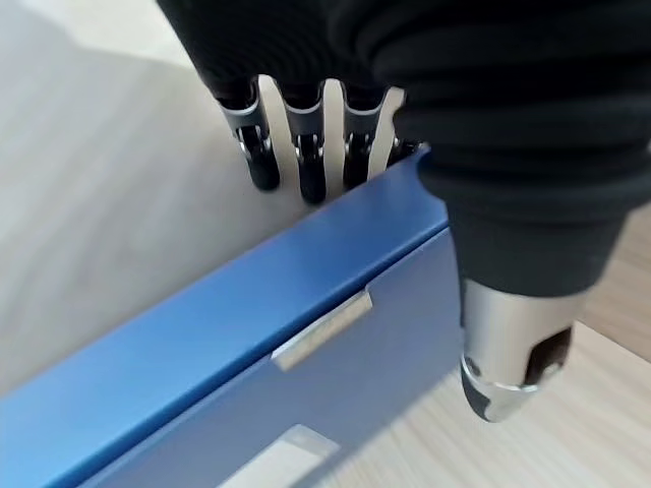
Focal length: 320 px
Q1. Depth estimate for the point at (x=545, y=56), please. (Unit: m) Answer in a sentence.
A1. Measured from the camera, the point at (x=545, y=56) is 0.039 m away.

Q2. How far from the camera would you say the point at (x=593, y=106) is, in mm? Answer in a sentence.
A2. Looking through the camera, the point at (x=593, y=106) is about 39 mm away.

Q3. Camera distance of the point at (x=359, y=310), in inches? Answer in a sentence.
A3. The camera sees the point at (x=359, y=310) at a depth of 4.3 in.

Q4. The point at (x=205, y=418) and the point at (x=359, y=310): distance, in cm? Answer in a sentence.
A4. The actual distance between the point at (x=205, y=418) and the point at (x=359, y=310) is close to 5.8 cm.

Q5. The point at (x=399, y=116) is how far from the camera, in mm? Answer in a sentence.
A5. The distance between the lens and the point at (x=399, y=116) is 56 mm.

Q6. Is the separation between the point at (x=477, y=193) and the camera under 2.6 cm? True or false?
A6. False.

